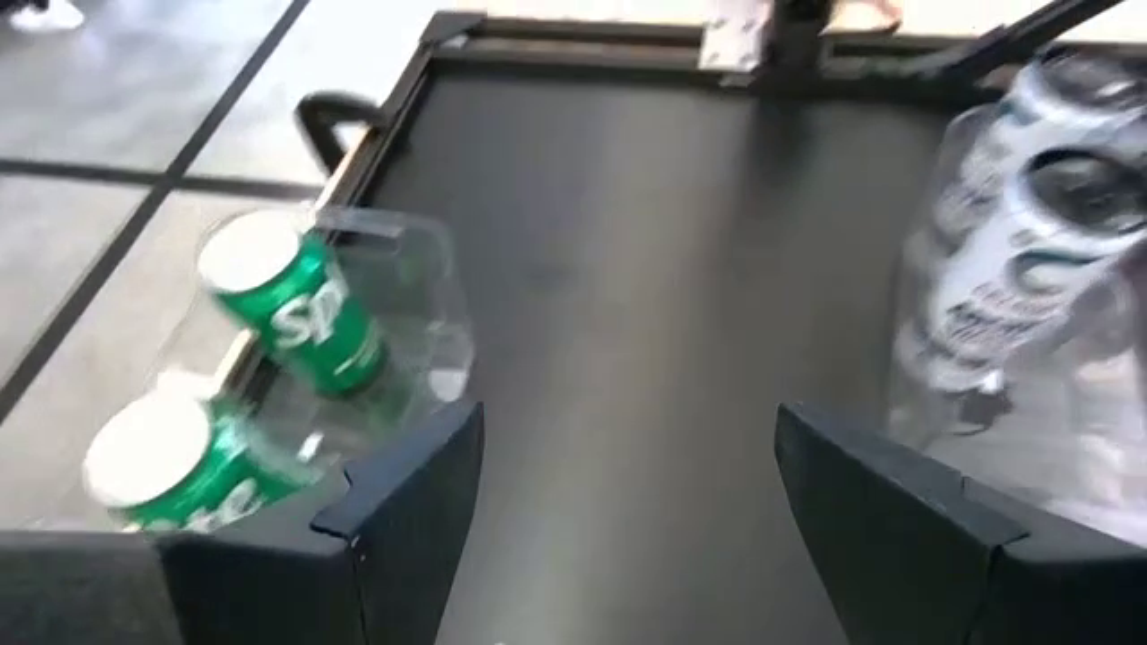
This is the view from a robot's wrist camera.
**What's the span of the green soda can seen at (273, 278) along its longest direction? (in cm) Leave out the unit.**
13.6

**What's the distance from my viewpoint to the green soda can seen at (273, 278)? (in cm) Leave out the unit.**
31.6

**Would you mind estimating how wide the green soda can seen at (273, 278) is? (in cm) Leave out the unit.**
6.2

